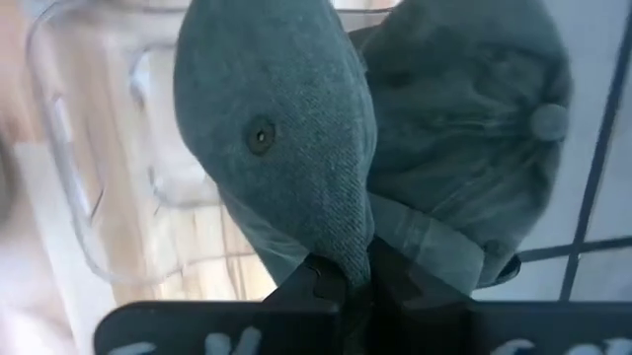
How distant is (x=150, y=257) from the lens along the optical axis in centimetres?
31.2

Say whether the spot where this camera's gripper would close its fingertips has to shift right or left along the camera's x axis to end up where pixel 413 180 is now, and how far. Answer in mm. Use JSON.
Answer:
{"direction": "right", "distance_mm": 38}

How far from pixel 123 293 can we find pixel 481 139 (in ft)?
1.13

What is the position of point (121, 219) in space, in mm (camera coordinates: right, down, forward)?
(-182, 37, 296)

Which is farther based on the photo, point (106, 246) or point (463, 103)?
point (106, 246)

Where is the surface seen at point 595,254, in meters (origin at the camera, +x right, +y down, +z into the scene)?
(1.537, 0.414, 1.747)

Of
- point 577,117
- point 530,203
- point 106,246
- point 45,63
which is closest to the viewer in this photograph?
point 530,203

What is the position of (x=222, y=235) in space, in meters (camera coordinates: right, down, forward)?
(-0.095, 0.056, 0.323)

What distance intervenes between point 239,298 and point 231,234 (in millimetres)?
78

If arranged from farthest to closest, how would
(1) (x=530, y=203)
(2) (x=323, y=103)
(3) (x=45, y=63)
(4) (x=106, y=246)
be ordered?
1. (4) (x=106, y=246)
2. (3) (x=45, y=63)
3. (1) (x=530, y=203)
4. (2) (x=323, y=103)

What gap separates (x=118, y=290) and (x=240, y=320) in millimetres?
350

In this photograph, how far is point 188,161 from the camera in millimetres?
294

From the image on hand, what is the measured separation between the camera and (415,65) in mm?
160

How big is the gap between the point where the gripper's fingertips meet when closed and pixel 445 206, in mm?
69

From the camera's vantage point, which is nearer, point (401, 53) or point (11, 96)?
point (401, 53)

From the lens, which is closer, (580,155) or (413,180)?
(413,180)

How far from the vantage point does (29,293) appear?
11.65 inches

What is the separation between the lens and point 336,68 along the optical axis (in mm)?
95

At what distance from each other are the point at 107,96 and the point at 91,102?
13 mm

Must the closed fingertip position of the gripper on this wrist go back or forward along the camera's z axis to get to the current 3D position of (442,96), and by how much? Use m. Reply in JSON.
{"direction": "forward", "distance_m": 0.046}

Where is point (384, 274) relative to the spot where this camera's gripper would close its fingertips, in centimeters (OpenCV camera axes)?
(0.4, 0.2, -3.9)

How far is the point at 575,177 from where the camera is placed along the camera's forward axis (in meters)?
1.54

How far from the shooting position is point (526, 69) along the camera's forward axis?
138 mm

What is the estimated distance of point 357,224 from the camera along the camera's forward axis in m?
0.08

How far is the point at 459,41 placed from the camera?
0.15 metres

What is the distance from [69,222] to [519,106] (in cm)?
35.3

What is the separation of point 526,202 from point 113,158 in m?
0.31
